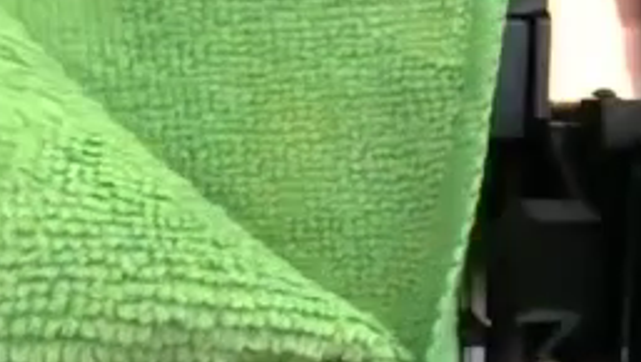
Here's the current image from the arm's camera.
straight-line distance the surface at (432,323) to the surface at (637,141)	53 mm
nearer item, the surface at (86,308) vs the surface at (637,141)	the surface at (86,308)
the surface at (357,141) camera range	114 mm
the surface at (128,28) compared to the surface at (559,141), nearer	the surface at (128,28)
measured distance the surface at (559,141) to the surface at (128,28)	78 mm
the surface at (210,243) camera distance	101 mm
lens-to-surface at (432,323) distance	107 mm
